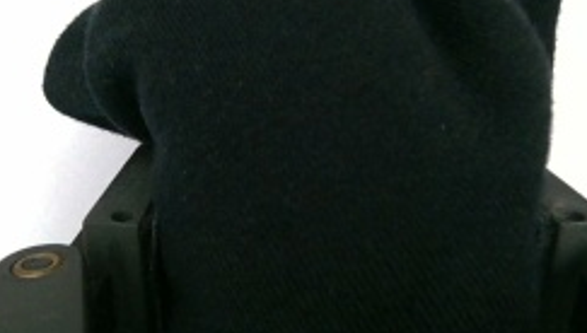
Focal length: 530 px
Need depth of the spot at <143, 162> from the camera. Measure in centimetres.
9.5
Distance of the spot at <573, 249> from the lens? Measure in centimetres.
7.9
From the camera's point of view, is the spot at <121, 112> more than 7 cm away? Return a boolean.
true
